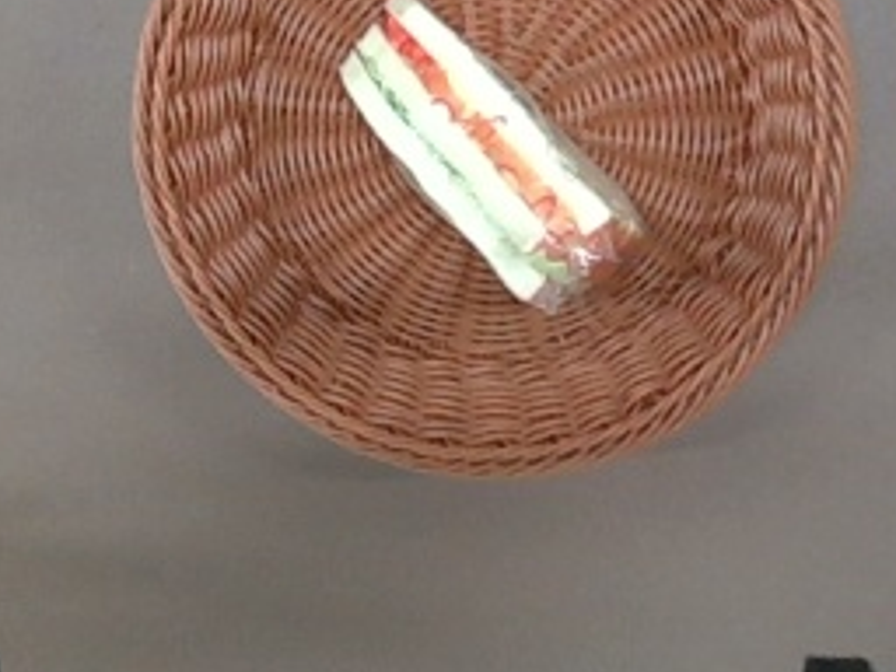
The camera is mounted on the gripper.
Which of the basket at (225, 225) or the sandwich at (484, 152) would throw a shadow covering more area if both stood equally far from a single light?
the basket
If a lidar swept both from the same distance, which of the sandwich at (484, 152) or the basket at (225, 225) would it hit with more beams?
the basket
